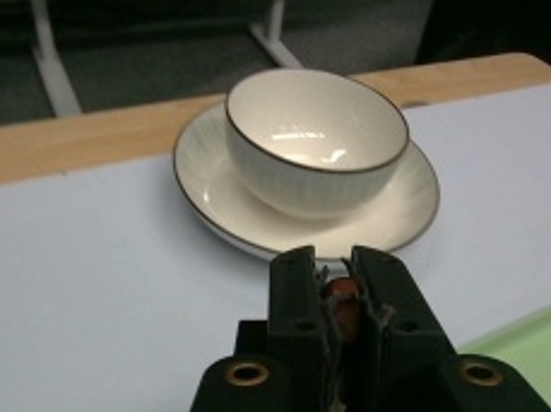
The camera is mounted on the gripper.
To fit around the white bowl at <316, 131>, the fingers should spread 11 centimetres.
